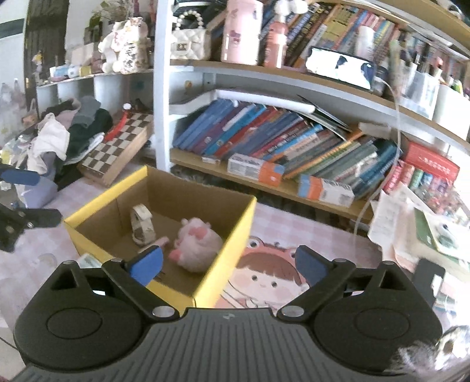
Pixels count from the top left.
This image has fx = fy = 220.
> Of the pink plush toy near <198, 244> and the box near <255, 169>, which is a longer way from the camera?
the box
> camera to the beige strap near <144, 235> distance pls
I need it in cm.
36.7 cm
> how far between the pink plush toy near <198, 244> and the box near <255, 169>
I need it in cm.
29.8 cm
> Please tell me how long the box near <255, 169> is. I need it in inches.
5.8 in
